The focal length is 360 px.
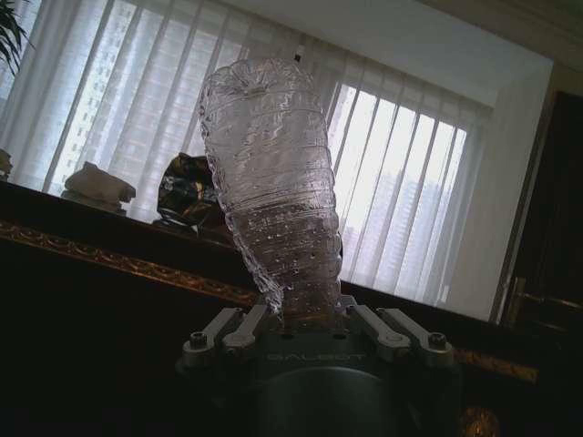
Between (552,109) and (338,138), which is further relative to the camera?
(338,138)

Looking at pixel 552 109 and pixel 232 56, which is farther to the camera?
pixel 232 56

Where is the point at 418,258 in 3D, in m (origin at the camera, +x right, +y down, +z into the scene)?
(1.018, 0.287, 2.742)

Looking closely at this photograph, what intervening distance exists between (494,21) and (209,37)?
1791mm

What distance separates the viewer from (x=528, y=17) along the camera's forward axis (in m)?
1.888

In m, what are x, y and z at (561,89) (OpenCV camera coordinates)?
(1.511, -0.722, 1.936)

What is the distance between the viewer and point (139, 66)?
2431mm

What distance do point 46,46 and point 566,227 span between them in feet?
10.694

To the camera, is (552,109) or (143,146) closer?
(552,109)

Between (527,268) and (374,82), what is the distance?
172.3 centimetres

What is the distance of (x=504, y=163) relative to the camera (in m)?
2.082

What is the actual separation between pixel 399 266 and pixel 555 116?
53.84 inches

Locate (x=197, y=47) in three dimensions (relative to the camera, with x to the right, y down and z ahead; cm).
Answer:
(-63.1, -122.6, 250.2)

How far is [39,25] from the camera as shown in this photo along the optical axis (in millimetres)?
2334

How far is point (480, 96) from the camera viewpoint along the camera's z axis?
8.272 feet

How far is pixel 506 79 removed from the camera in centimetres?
221.7

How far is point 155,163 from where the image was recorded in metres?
2.432

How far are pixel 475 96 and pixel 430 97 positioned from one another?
1.124 feet

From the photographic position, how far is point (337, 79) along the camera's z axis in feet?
8.867

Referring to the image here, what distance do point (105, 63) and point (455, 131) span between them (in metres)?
2.639

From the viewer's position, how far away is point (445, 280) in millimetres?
2762
